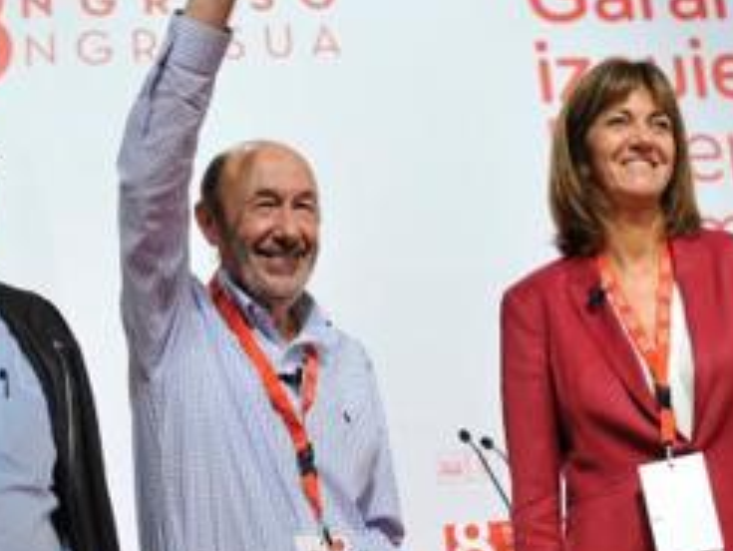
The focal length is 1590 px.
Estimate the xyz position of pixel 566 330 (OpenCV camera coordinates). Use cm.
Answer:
(28, 8, 223)

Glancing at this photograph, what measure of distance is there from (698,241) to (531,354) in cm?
30

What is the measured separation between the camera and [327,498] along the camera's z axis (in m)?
2.20

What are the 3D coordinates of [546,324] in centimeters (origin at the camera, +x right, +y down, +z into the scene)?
(26, 7, 226)

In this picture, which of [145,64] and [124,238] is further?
[145,64]

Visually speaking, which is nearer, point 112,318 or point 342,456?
point 342,456

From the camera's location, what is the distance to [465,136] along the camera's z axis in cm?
425

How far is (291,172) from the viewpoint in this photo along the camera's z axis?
2.33m

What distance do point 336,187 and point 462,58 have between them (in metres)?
0.51

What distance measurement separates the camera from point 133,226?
7.22 ft

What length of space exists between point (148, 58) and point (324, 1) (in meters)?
0.50

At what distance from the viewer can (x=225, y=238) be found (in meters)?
2.37

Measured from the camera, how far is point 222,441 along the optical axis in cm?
217

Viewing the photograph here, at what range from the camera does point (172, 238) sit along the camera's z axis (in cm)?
221

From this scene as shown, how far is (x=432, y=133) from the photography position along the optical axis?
4.24m

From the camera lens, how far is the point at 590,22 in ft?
14.5

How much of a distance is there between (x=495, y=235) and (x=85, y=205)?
1.07 m

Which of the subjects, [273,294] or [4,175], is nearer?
[273,294]

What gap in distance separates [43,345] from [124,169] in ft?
0.88

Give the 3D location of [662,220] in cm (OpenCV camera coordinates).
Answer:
(43, -8, 234)

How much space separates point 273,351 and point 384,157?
1972mm
